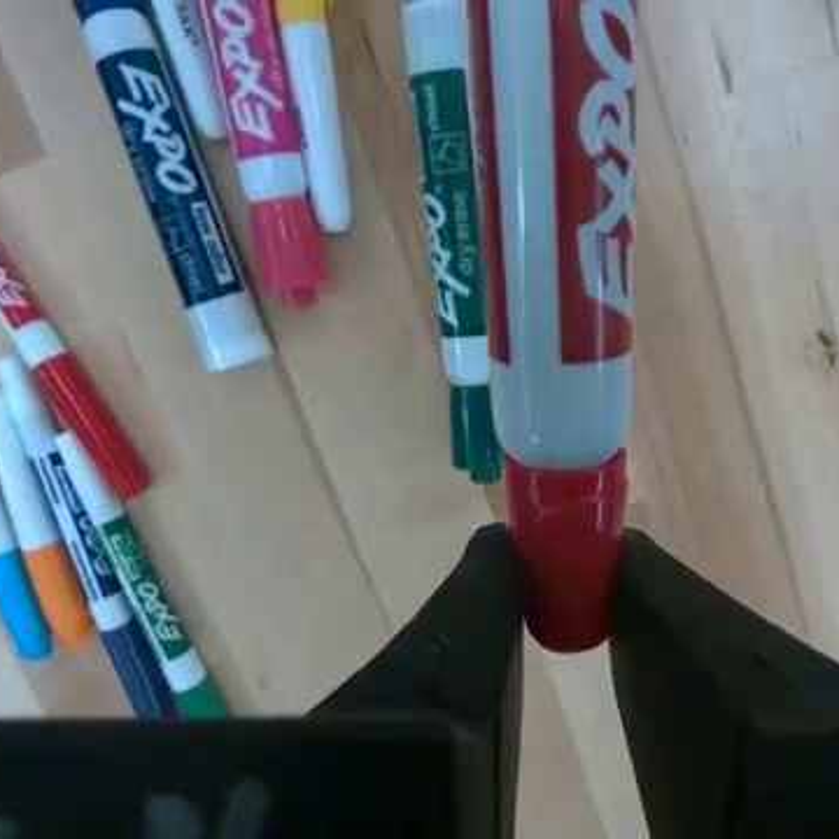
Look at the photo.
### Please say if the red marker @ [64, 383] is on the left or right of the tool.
Left.

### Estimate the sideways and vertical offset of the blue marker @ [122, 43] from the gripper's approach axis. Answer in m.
Left 0.102 metres, up 0.079 metres.

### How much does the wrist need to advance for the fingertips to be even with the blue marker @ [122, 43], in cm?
11.1 centimetres.

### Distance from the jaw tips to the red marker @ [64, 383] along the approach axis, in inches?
4.5 inches.

